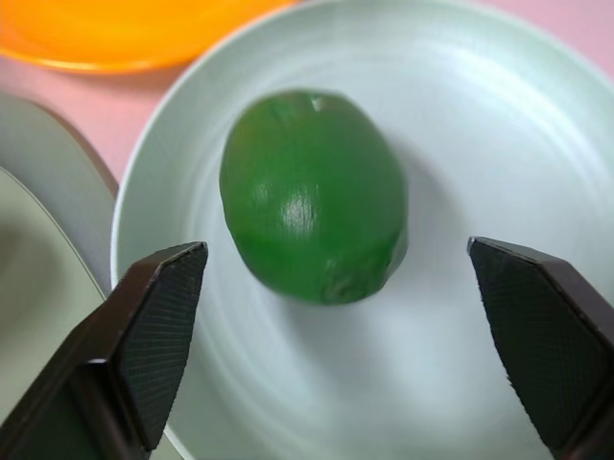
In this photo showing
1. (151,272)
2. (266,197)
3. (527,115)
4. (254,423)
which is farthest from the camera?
(527,115)

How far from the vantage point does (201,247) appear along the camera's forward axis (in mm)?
96

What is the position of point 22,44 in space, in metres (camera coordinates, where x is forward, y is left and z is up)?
(0.156, 0.116, 0.077)

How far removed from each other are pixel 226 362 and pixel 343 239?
6.3cm

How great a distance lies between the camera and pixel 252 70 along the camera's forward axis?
152 millimetres

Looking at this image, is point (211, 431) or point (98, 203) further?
point (98, 203)

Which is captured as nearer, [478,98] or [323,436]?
[323,436]

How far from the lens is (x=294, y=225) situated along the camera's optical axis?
0.10 meters

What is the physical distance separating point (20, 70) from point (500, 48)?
206 mm

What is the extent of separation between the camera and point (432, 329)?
0.13m

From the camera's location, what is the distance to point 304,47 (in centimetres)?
15.7

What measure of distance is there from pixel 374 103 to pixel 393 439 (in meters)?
0.13

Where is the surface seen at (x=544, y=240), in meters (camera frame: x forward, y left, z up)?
(0.140, -0.091, -0.004)

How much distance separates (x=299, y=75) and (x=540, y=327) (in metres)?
0.13

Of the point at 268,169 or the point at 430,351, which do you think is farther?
the point at 430,351

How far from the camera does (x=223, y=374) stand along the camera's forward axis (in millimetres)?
125

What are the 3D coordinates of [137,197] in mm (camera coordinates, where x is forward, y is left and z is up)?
(130, 57, 11)

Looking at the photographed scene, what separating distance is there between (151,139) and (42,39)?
0.277 feet

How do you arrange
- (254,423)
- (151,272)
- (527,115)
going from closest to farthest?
(151,272) → (254,423) → (527,115)

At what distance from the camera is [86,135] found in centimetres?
15.5

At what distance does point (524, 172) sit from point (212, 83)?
127 mm

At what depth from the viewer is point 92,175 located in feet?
0.48

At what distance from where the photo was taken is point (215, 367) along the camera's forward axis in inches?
4.96
